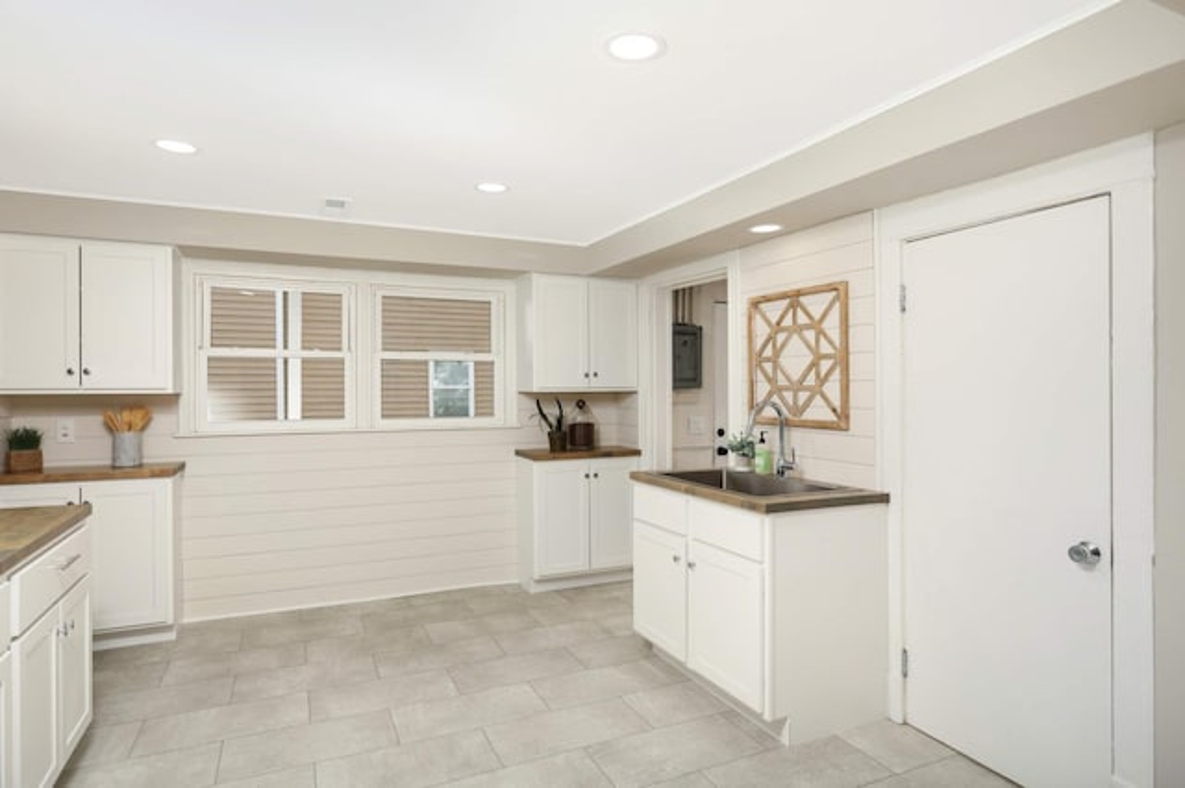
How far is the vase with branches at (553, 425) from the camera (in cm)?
504.3
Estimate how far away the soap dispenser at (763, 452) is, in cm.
355.1
